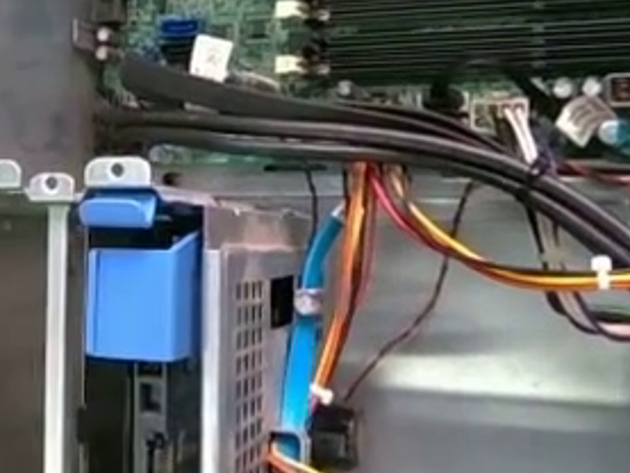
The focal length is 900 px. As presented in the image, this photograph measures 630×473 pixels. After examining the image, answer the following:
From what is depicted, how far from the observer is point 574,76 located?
1.058 ft

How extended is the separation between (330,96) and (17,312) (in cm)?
14.1

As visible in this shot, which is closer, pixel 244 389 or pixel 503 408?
pixel 244 389

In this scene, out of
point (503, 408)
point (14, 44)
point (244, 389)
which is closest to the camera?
point (244, 389)

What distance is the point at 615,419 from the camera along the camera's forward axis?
1.106 feet

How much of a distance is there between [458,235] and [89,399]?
0.178 meters

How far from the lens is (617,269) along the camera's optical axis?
0.247 meters

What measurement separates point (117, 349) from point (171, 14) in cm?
18.9

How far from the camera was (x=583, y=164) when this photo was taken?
0.325 m

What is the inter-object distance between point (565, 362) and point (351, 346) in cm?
7.9

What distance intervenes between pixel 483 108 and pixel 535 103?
1.7 cm

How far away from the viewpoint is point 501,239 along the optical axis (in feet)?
1.143

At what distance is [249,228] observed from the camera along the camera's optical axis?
0.253m

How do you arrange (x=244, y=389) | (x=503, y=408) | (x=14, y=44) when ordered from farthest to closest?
(x=503, y=408), (x=14, y=44), (x=244, y=389)

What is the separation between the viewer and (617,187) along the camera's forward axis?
33.1 centimetres

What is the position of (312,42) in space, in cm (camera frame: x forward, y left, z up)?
(33.2, 0.1, 7.2)

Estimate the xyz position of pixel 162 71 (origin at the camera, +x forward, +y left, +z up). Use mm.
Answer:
(287, 50, 53)

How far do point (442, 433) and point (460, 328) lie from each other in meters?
0.040

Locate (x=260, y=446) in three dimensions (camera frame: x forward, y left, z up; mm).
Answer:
(259, 16, -60)

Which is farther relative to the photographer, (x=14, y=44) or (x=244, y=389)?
(x=14, y=44)

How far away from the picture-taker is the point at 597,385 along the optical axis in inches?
13.34

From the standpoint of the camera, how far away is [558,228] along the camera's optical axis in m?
0.267
